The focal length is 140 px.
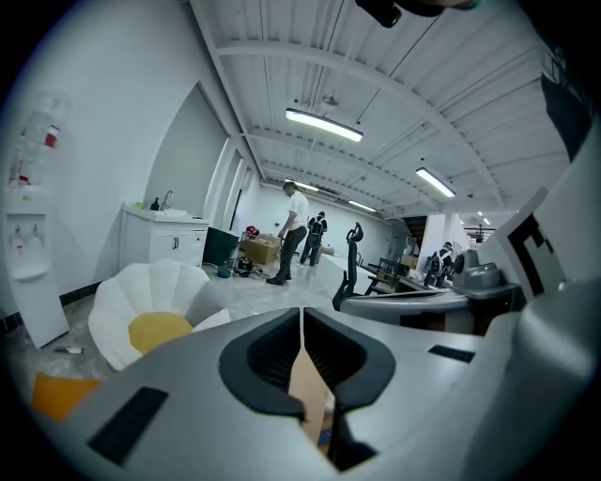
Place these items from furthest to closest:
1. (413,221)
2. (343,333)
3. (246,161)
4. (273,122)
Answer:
1. (413,221)
2. (246,161)
3. (273,122)
4. (343,333)

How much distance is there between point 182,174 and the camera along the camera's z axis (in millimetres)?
1525

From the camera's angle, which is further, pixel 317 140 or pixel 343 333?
pixel 317 140

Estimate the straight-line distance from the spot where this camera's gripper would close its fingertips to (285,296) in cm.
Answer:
198.8

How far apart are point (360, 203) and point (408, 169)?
209.4cm

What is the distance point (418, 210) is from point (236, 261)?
210.42 inches

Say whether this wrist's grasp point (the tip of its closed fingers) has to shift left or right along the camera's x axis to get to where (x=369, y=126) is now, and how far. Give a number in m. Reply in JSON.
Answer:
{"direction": "right", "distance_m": 1.074}

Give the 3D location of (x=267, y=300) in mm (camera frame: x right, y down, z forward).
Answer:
(-413, 765, 1693)

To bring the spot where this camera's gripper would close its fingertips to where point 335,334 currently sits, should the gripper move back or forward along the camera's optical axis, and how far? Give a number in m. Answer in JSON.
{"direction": "back", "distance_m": 0.040}

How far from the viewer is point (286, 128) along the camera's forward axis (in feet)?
7.694

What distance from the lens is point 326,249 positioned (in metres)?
4.563

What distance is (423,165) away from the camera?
2.043 m

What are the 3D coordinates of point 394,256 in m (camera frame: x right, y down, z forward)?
(3.405, 0.579, 4.515)

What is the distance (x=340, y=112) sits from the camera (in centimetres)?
163.0

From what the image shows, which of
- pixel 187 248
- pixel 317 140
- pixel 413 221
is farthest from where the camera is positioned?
pixel 413 221

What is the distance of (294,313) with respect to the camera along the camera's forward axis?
0.097m

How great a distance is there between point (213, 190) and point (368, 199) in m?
4.458

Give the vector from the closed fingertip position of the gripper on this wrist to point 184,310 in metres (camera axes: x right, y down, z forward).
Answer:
(-0.791, 0.427, 0.637)

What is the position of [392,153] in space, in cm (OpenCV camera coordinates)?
(174.3, -161.9, 213.3)

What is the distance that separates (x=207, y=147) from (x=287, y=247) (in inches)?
84.06

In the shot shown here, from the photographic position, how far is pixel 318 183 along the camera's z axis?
14.074ft

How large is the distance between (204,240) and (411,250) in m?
6.090

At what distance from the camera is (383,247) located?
4542 millimetres

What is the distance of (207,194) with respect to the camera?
7.804ft

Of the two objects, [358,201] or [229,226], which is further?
[358,201]

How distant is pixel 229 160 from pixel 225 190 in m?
0.791
